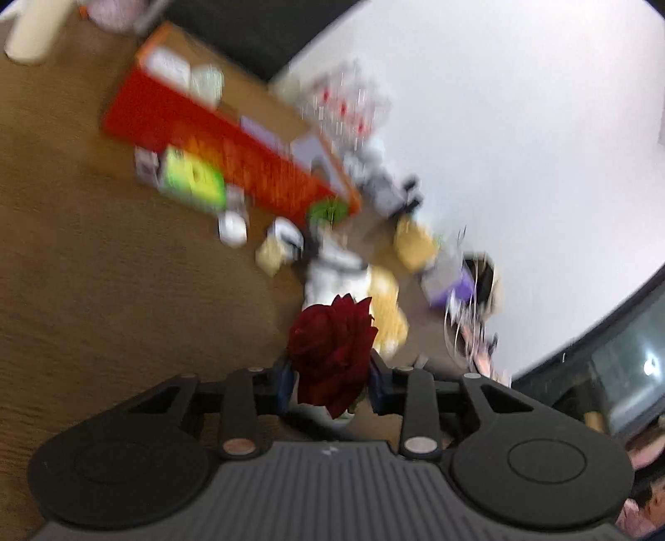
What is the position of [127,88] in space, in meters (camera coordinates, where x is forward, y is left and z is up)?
(0.171, 0.163, 0.150)

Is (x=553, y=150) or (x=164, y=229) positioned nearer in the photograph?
(x=164, y=229)

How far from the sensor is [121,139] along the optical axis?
207 mm

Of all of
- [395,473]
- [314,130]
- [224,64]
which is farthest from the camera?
[314,130]

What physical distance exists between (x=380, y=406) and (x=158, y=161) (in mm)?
266

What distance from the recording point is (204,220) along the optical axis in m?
0.253

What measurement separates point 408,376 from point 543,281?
1425 mm

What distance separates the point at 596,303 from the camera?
1.229 meters

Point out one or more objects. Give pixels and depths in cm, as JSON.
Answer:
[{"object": "red cardboard box", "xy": [233, 162], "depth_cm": 27.5}, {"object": "purple box", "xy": [453, 287], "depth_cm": 67.6}, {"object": "yellow-and-white plush toy", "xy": [387, 308], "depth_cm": 31.8}, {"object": "yellow cup", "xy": [414, 244], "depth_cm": 70.9}, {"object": "green packet", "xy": [193, 179], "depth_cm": 24.2}, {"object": "wooden desk", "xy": [83, 291], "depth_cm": 13.3}]

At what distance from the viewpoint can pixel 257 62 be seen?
16.79 inches

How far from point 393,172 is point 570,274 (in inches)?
40.48

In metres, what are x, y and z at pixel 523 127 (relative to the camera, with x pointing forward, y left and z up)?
(0.788, -0.623, 0.489)

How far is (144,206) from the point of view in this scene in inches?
8.05

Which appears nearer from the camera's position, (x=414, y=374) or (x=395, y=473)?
(x=395, y=473)

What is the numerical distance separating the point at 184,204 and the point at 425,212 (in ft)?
2.960

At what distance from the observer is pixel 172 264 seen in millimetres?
201

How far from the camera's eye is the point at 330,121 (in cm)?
63.7

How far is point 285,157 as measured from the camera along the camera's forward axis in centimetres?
29.1
